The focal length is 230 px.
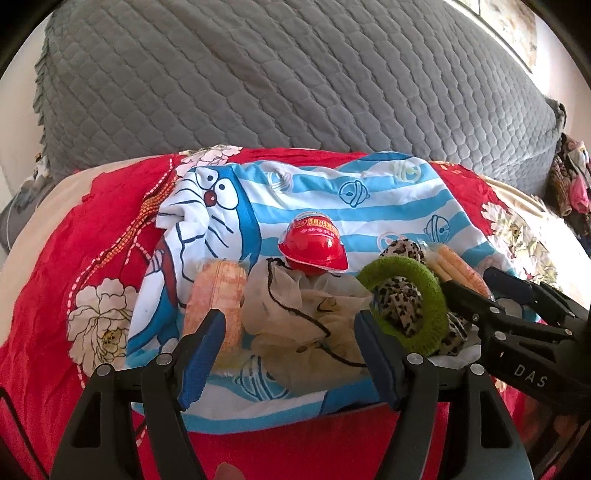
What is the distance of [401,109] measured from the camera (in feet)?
1.315

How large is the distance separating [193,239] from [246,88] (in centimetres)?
35.3

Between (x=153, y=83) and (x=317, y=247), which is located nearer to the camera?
(x=317, y=247)

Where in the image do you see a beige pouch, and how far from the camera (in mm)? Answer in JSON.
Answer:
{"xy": [296, 314], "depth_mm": 118}

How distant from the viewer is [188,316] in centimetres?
12.7

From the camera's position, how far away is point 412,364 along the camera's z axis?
0.068 m

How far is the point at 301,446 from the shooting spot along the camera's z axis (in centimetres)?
10.6

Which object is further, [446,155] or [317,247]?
[446,155]

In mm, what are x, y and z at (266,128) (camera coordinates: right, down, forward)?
(-53, -248, 405)

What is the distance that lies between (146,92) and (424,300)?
54.1cm

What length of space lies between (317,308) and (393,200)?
0.174 meters

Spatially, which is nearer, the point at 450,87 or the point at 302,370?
the point at 302,370

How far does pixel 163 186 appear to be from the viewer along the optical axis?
0.258 m

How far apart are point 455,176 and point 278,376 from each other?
45.4 cm

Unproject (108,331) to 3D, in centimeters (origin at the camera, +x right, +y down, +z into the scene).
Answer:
(-15.5, 6.6, 13.6)

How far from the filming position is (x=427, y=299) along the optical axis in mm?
130

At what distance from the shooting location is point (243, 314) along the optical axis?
12.9cm

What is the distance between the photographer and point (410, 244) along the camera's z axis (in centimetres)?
18.1
